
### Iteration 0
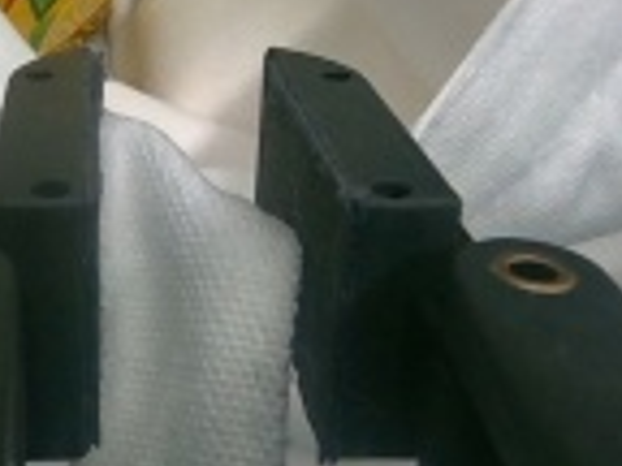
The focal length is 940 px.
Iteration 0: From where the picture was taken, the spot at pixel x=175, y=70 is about 10 inches away.
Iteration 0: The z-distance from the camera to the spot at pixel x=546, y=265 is 3 inches.

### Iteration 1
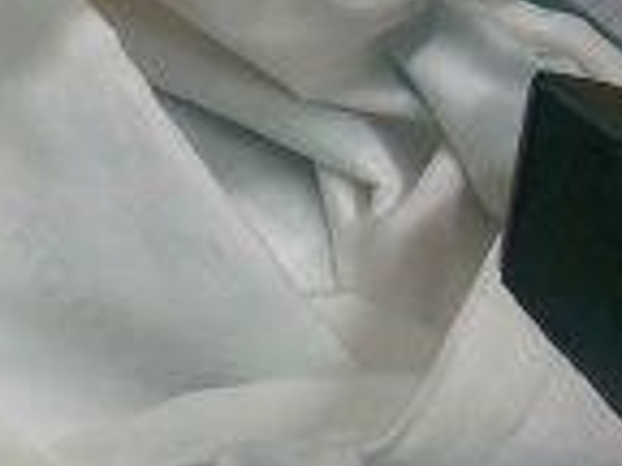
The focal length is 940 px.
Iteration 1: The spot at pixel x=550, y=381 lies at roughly 8 inches from the camera.
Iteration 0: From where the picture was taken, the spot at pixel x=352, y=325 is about 3 inches away.

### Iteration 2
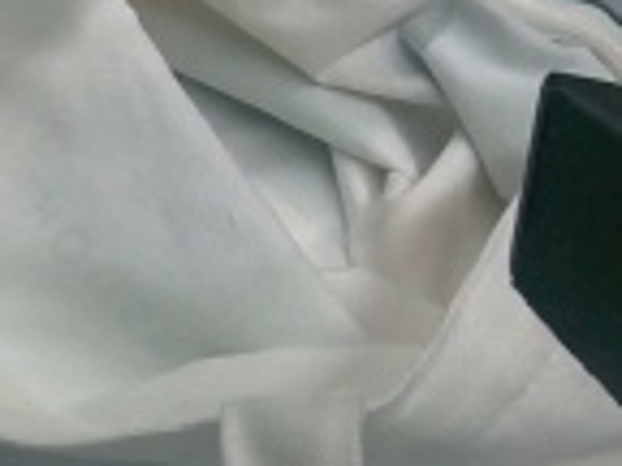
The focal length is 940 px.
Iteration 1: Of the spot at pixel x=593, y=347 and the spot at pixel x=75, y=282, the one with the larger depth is the spot at pixel x=75, y=282.
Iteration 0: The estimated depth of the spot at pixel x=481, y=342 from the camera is 3 inches.
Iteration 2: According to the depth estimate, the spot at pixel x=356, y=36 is 12 inches from the camera.
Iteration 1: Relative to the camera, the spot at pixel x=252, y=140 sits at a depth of 13 inches.
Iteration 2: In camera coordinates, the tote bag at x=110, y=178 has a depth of 9 inches.
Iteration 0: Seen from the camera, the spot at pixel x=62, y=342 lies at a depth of 3 inches.
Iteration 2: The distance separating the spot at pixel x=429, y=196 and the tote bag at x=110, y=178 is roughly 4 inches.
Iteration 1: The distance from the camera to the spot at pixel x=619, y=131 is 4 inches.
